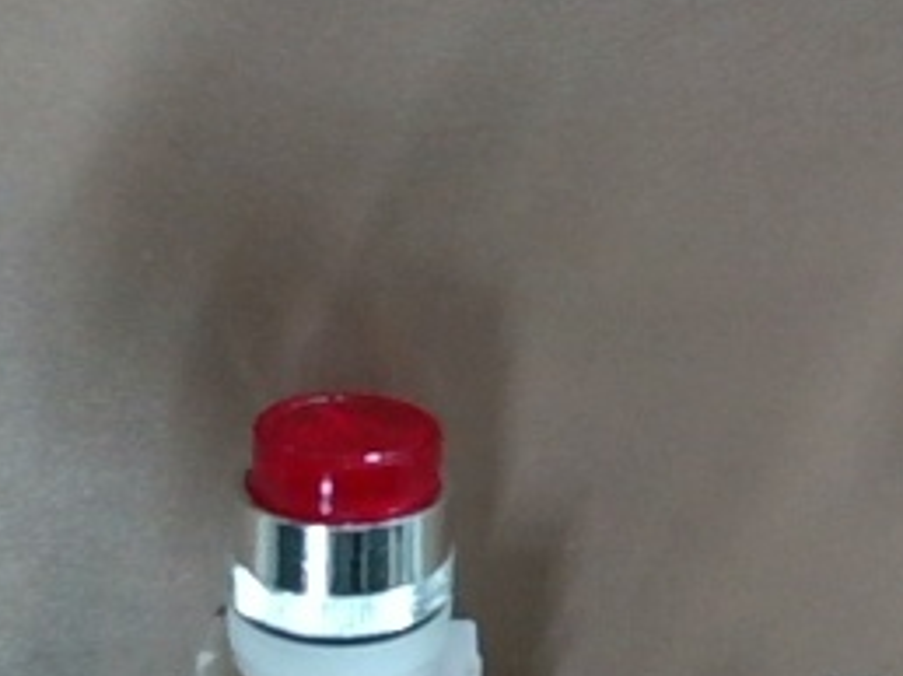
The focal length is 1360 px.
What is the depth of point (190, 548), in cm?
18.2
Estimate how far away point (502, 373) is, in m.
0.180
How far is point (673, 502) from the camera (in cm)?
18.5
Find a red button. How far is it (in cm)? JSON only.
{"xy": [337, 453], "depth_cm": 15.9}
